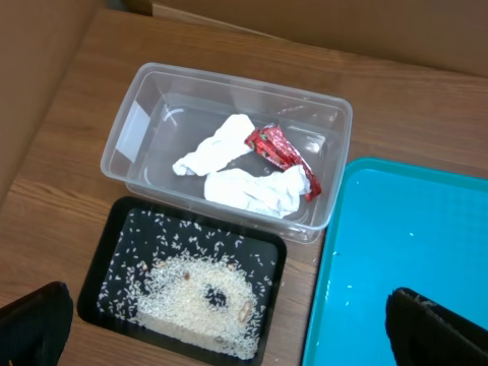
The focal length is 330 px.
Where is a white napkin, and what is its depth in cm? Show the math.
Location: (222, 147)
Edge pixels: (192, 174), (251, 124)
Size in pixels = √((251 − 192)² + (174 − 124)²) = 77 px
Real size ≈ 12.8 cm
Distance from the camera = focal length × real size ÷ size in pixels = 330 × 12.8 ÷ 77 = 54.9 cm
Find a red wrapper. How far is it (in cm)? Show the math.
Location: (266, 140)
Edge pixels: (256, 129), (320, 189)
Size in pixels = √((320 − 256)² + (189 − 129)²) = 88 px
Real size ≈ 13.2 cm
Distance from the camera = focal length × real size ÷ size in pixels = 330 × 13.2 ÷ 88 = 49.5 cm
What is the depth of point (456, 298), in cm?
45.2
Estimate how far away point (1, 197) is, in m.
0.563
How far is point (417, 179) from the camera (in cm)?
50.5
